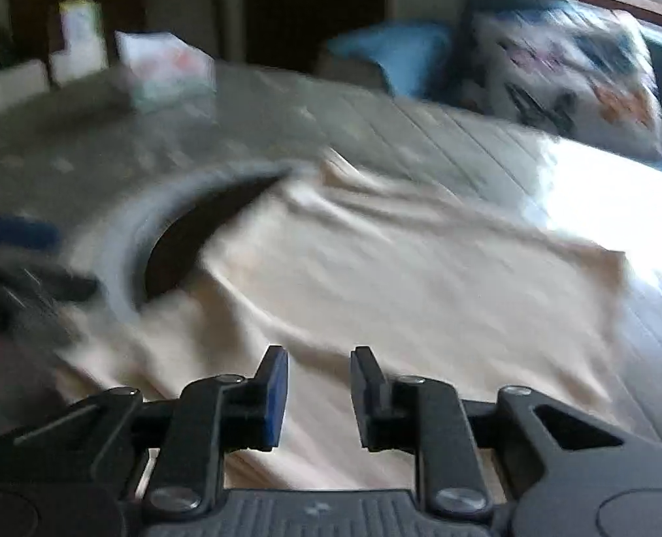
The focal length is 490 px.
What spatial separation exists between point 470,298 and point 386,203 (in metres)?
0.13

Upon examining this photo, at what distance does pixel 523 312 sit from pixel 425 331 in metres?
0.07

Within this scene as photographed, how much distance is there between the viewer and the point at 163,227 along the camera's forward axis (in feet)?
1.24

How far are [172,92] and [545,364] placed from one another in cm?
54.1

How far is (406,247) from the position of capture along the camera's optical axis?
356 millimetres

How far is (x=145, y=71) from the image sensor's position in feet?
1.78

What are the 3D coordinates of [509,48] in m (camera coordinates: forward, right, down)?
(1.365, 0.575, -0.693)

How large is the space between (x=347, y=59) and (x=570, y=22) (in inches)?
31.82

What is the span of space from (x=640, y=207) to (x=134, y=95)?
0.59m

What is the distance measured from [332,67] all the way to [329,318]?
1175 mm

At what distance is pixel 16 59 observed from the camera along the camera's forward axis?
3.38 meters

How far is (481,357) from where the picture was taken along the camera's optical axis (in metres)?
0.27

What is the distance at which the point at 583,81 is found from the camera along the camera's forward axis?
1.27 metres

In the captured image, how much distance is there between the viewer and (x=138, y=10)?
8.386ft

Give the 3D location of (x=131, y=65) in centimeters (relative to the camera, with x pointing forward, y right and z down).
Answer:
(53.2, -24.9, -25.1)

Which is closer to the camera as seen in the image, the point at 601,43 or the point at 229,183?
the point at 229,183

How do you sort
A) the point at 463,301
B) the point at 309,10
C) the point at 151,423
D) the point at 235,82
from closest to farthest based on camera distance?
the point at 151,423
the point at 463,301
the point at 235,82
the point at 309,10

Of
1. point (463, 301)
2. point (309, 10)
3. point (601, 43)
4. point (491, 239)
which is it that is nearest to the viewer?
point (463, 301)

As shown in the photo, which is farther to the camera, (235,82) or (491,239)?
(235,82)

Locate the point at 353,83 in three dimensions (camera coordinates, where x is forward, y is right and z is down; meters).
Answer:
(1.302, 0.065, -0.521)

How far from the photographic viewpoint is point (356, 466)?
214 mm

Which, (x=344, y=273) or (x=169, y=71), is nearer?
(x=344, y=273)

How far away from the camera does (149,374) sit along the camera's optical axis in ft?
0.83
